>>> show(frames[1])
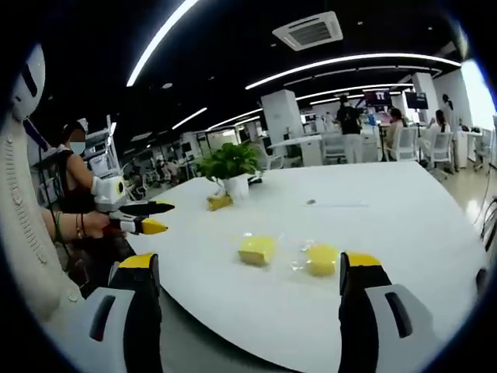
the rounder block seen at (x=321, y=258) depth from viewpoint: 327 mm
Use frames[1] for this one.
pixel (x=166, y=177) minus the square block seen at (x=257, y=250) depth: 5086 mm
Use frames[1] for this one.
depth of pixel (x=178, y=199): 1291 mm
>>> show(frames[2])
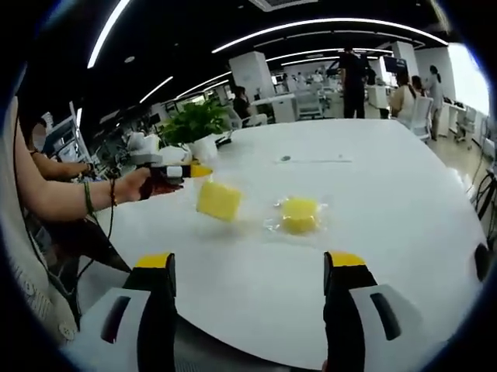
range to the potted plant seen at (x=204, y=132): 774 mm
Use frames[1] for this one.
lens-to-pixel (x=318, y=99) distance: 5283 mm
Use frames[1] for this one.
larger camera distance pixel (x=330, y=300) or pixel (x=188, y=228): Pixel (x=188, y=228)
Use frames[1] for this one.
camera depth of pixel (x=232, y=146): 884 mm
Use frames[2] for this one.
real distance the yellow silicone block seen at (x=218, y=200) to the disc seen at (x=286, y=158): 372 mm
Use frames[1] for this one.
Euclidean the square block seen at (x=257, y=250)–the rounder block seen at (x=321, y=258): 172 mm
